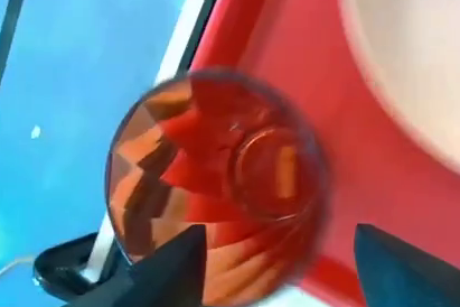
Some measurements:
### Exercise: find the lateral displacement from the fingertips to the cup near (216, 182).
left by 23 mm

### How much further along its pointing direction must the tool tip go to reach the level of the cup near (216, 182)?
30 mm

